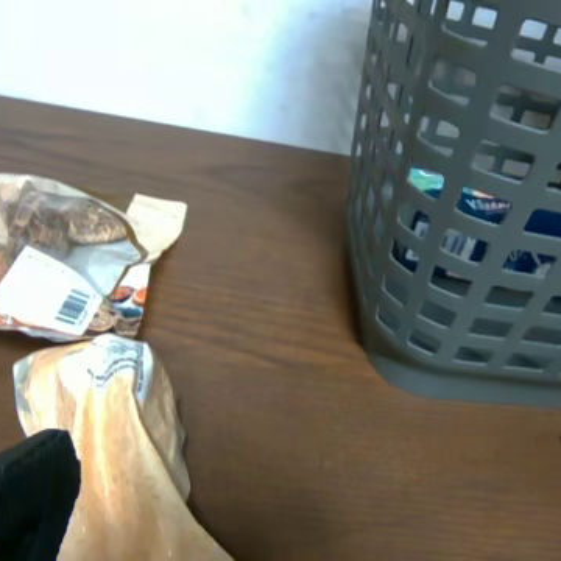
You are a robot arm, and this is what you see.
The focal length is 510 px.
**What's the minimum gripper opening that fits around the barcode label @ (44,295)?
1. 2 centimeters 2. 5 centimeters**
2.

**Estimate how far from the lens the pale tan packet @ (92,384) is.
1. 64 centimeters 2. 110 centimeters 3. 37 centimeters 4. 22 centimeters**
4.

